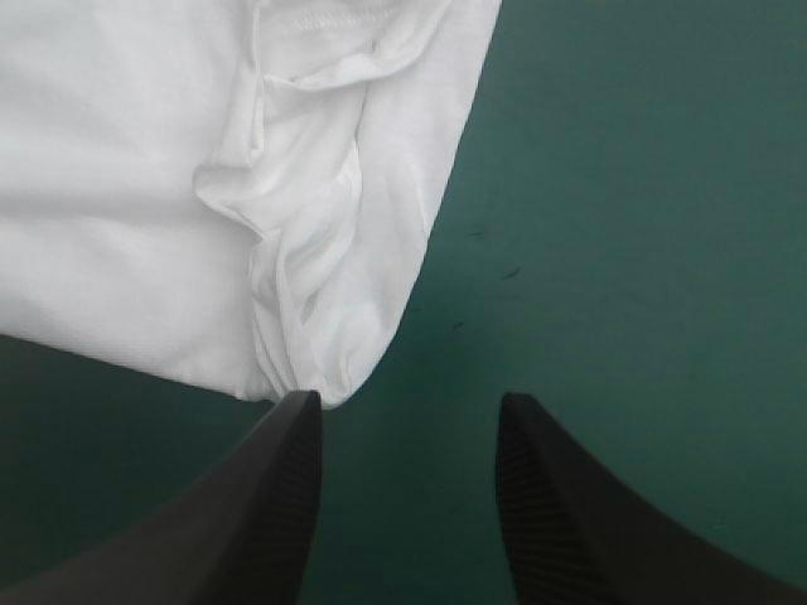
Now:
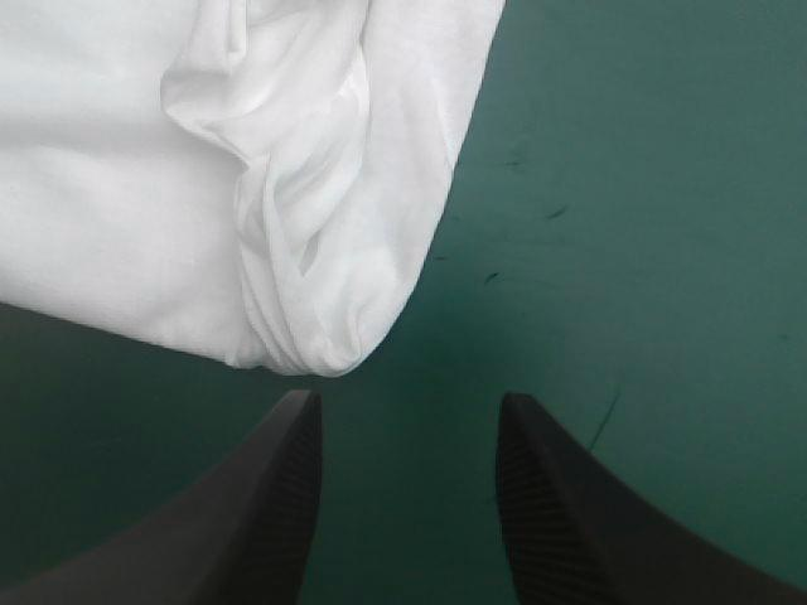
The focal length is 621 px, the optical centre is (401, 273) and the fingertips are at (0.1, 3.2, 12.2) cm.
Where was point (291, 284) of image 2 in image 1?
[296, 334]
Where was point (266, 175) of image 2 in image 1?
[278, 248]
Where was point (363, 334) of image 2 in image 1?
[352, 373]
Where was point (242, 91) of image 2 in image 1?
[258, 176]
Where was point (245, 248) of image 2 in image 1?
[257, 305]
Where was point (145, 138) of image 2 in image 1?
[175, 212]
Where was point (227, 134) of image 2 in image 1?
[245, 212]
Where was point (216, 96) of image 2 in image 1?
[236, 180]
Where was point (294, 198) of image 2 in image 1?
[299, 264]
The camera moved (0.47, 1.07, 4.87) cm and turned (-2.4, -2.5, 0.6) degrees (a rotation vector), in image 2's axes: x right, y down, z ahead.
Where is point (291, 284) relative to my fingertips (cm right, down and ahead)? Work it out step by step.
In image 1: (296, 334)
Lens distortion: small
With the camera's turn undone = (296, 334) rotated by (2.4, 2.5, -0.6) degrees = (324, 308)
Disparity in x = 324 - 291 = 33 px
Pixels from centre = 324 - 401 = -77 px
Depth = (focal length * move right - pixels from centre * move ahead) / disparity = (621 * 0.47 - (-77) * 4.87) / 33 = (291.87 - (-374.99)) / 33 = 666.86 / 33 = 20.2 cm
Right of the camera = (x - centre x) * depth / focal length = (291 - 401) * 20.2 / 621 = -3.6 cm
Down from the camera = (y - centre y) * depth / focal length = (284 - 273) * 20.2 / 621 = 0.4 cm
Offset = (right, down, depth) - fingertips = (-3.6, 0.4, 20.2) - (0.1, 3.2, 12.2) = (-3.7, -2.8, 8.0) cm
Between the fingers? no
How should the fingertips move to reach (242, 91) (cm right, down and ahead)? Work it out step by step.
In image 1: (258, 176)
Lens distortion: small
With the camera's turn undone = (258, 176) rotated by (2.4, 2.5, -0.6) degrees = (284, 152)
Disparity in y = 152 - 91 = 61 px
Pixels from centre = 152 - 273 = -121 px
Depth = (focal length * move down - pixels from centre * move ahead) / disparity = (621 * 1.07 - (-121) * 4.87) / 61 = (664.47 - (-589.27)) / 61 = 1253.74 / 61 = 20.6 cm
Right of the camera = (x - centre x) * depth / focal length = (242 - 401) * 20.6 / 621 = -5.3 cm
Down from the camera = (y - centre y) * depth / focal length = (91 - 273) * 20.6 / 621 = -6.0 cm
Offset = (right, down, depth) - fingertips = (-5.3, -6.0, 20.6) - (0.1, 3.2, 12.2) = (-5.4, -9.2, 8.4) cm
Between the fingers? no
